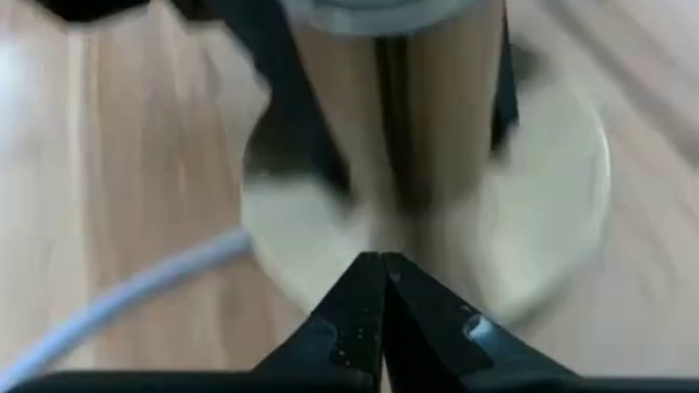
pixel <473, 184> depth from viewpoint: 0.125 m
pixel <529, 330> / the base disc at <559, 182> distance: 0.040 m
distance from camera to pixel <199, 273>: 0.135 m
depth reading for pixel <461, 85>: 0.093 m
